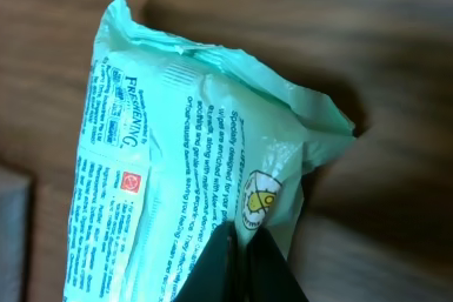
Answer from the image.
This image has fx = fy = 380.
How far left or right of the fingertips is the pale green packet at (207,133) (centimetres)? Return JSON. Use signs: + is right.
Answer:
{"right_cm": -0.9}
